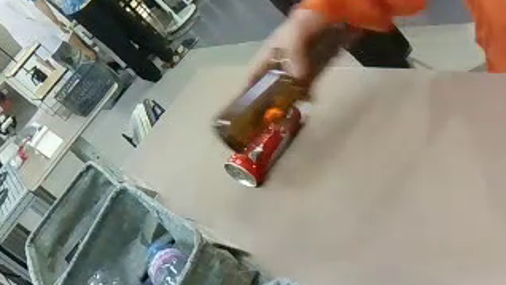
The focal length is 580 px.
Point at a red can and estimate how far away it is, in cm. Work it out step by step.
Pixel: (247, 166)
Edge pixels: (237, 179), (301, 115)
Span in pixels = sqrt((301 - 237)^2 + (179 - 115)^2) = 91 px
Physical span: about 12.4 cm
Distance = focal length * physical span / span in pixels = 580 * 12.4 / 91 = 79.0 cm
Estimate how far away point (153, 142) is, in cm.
118.3
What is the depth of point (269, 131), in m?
0.758
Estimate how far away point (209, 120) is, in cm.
103.1
